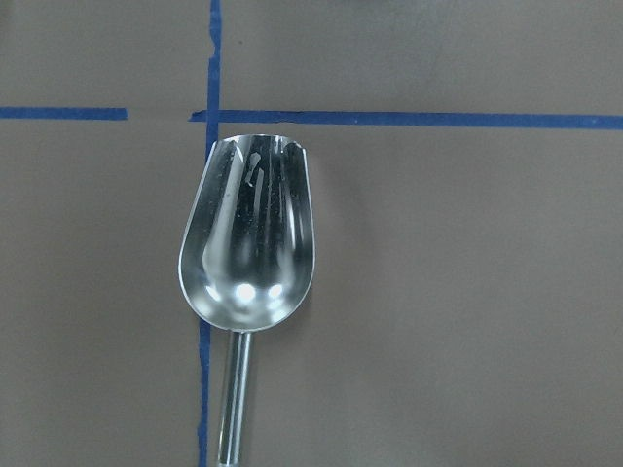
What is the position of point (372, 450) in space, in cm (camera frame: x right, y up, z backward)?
(4.7, -17.3, -35.6)

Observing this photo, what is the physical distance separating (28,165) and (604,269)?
46.4 centimetres

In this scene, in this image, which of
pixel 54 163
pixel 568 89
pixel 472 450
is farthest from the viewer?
pixel 54 163

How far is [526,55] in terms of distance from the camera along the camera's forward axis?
12.91 inches

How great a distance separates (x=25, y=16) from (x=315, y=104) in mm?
255

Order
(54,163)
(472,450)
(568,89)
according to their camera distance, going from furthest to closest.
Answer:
1. (54,163)
2. (472,450)
3. (568,89)

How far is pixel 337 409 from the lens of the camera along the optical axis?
1.174 feet

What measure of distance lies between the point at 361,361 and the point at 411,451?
8.1cm

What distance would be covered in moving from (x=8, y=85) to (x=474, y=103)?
379mm

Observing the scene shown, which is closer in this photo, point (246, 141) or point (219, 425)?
point (246, 141)

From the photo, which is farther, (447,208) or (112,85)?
(112,85)

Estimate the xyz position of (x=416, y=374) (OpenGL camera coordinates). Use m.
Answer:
(0.080, -0.110, -0.350)

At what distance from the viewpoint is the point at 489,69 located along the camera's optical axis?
0.332m

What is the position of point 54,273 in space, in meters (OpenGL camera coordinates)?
(-0.219, -0.035, -0.380)

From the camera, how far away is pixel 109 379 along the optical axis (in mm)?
379

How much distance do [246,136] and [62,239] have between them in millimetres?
182

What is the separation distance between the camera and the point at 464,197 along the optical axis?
1.111ft

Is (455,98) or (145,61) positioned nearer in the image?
(455,98)

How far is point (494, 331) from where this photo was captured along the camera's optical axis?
34.1 cm

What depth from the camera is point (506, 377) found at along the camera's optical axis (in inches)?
13.46

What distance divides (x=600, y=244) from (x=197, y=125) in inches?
12.54

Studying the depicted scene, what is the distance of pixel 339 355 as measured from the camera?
356mm

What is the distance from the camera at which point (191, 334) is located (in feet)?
1.210
